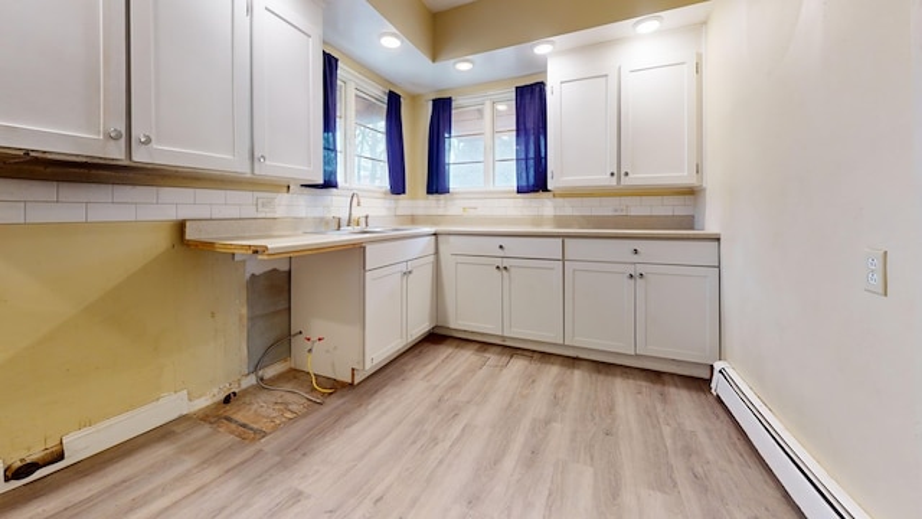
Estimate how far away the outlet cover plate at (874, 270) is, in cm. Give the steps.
Opposite edges: (876, 249), (876, 294)
Actual span ~ 12.7 cm
Apparent span = 294 - 249 = 45 px
Focal length ~ 370 px
Depth = focal length * actual span / apparent span = 370 * 12.7 / 45 = 104.4 cm
